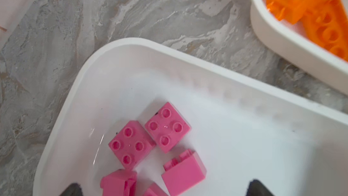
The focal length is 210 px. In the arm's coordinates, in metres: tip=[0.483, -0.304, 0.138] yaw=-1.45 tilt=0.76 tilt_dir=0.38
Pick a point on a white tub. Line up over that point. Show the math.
White tub: pixel (228, 74)
Where the gripper would land: (187, 166)
Offset right in the image: about 0.036 m
Offset up in the image: about 0.062 m
Image right, in the arm's axes = (cos(yaw), sin(yaw)) = (cos(-1.45), sin(-1.45)) = (0.121, -0.993)
Image up, in the arm's axes = (-sin(yaw), cos(yaw)) = (0.993, 0.121)
Move = offset right * image right + offset up * image up = 0.036 * (0.121, -0.993) + 0.062 * (0.993, 0.121) = (0.066, -0.028) m
New position = tip + move = (0.483, -0.304) + (0.066, -0.028) = (0.549, -0.332) m
Distance to move = sqrt(0.066^2 + (-0.028)^2) = 0.072 m
Lined up before moving (within 0.02 m)? 0.072 >= 0.02, so no
